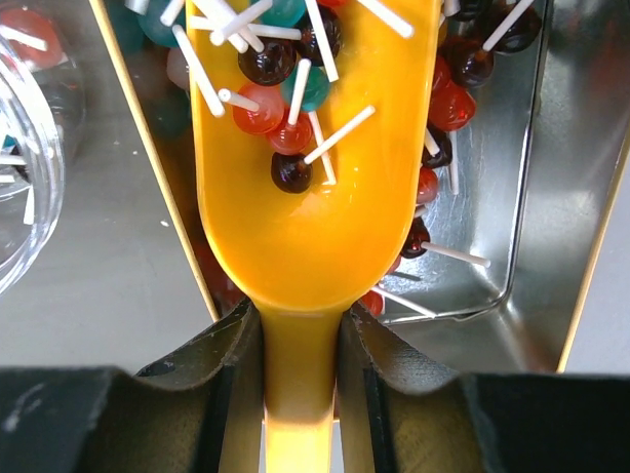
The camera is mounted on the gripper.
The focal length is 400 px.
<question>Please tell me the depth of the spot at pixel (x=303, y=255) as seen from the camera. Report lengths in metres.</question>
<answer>0.120 metres</answer>
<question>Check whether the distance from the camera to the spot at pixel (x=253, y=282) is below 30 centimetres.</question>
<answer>yes</answer>
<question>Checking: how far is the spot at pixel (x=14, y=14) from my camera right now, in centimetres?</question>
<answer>10.5 centimetres</answer>
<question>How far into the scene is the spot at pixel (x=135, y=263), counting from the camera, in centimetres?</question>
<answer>16.3 centimetres</answer>
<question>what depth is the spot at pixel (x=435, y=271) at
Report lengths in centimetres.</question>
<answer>20.4 centimetres</answer>
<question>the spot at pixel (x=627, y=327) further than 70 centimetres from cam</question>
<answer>no</answer>
